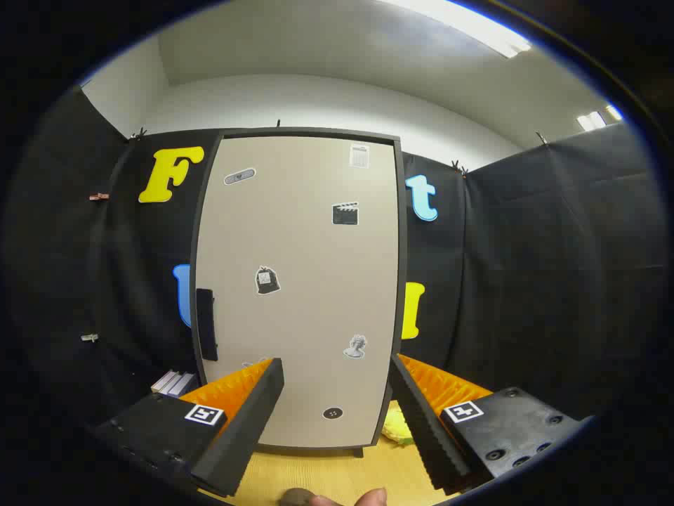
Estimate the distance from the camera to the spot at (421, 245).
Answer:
The spot at (421, 245) lies at roughly 1074 millimeters from the camera.
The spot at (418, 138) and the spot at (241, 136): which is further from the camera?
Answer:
Of the spot at (418, 138) and the spot at (241, 136), the more remote from the camera is the spot at (418, 138).
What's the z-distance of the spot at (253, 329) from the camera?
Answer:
In this image, the depth of the spot at (253, 329) is roughly 360 millimeters.
